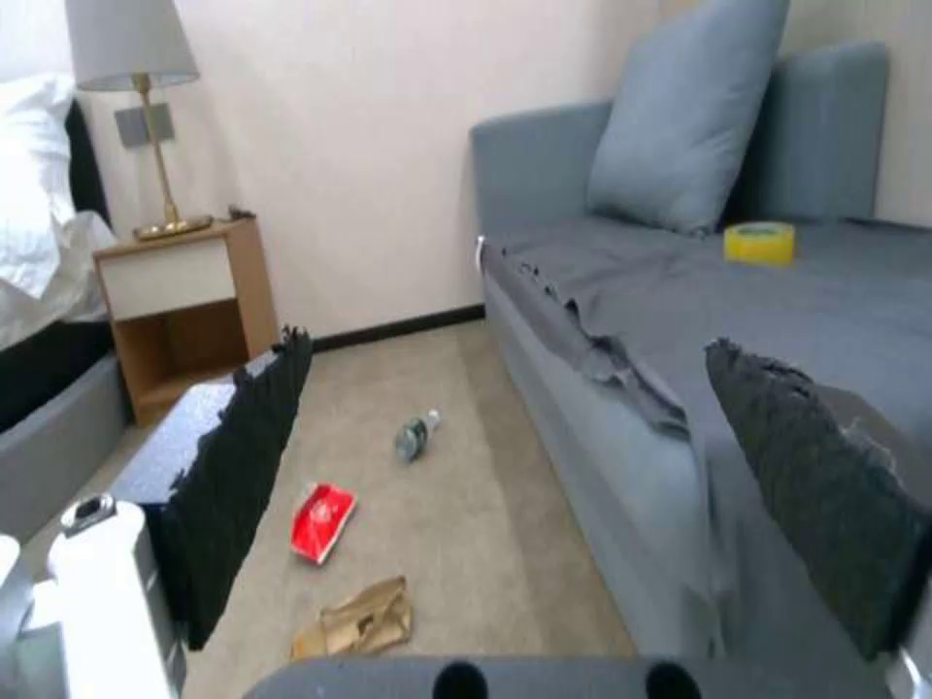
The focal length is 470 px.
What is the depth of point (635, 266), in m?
0.96
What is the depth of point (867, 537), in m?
0.07
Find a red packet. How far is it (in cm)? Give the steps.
Location: (321, 517)
Edges: (300, 555), (337, 488)
Size in the image = sqrt((337 - 300)**2 + (555 - 488)**2) = 77 px
True size ~ 14.4 cm
Depth = focal length * true size / size in the image = 470 * 14.4 / 77 = 87.9 cm
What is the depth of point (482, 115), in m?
1.79
